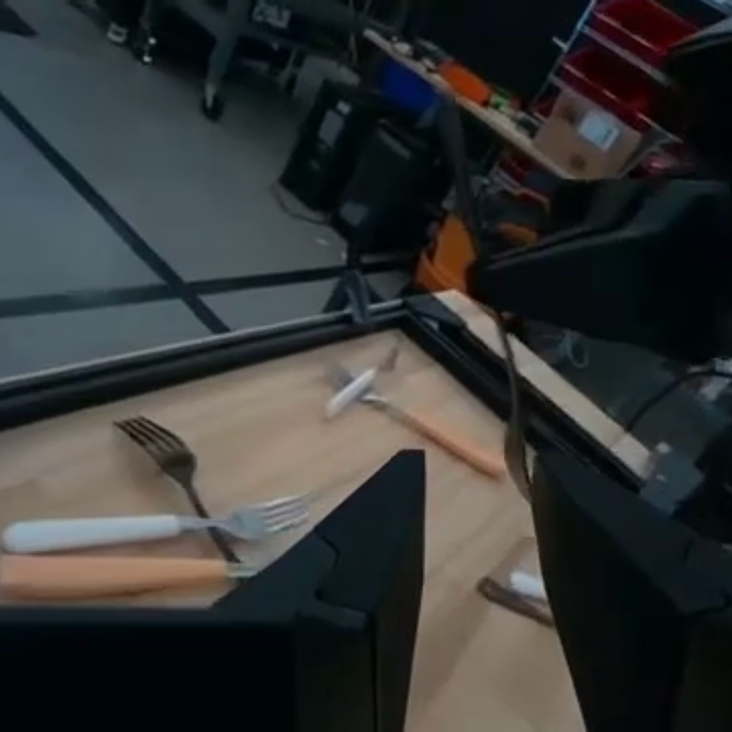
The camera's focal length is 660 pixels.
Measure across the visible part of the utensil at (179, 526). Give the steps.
Real size ≈ 17.7 cm
Edge pixels: (2, 543), (308, 515)
Apparent size = √((308 - 2)² + (543 - 515)²) = 307 px
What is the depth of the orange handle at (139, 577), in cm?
32.3
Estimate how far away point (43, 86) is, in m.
2.766
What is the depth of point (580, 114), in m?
2.626
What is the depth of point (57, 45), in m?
3.166
